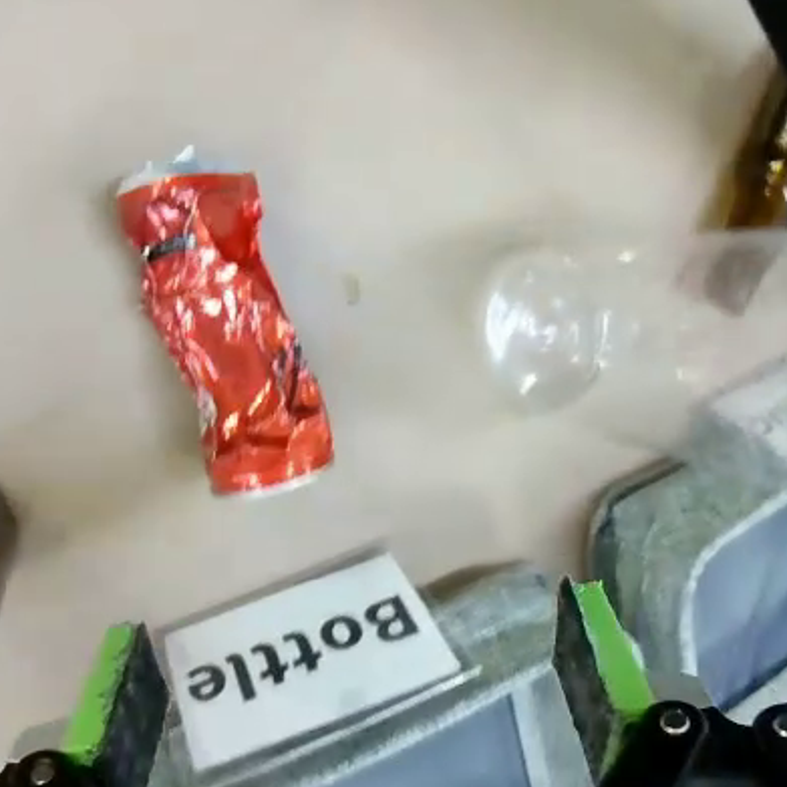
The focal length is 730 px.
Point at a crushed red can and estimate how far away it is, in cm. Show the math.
Location: (230, 329)
Endpoints: (177, 171), (274, 487)
Size in the image = sqrt((274 - 177)^2 + (487 - 171)^2) = 331 px
Actual size ≈ 11.9 cm
Distance from the camera = focal length * actual size / size in the image = 730 * 11.9 / 331 = 26.2 cm
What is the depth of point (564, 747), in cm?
37.2
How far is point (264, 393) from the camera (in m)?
0.267
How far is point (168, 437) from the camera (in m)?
0.301
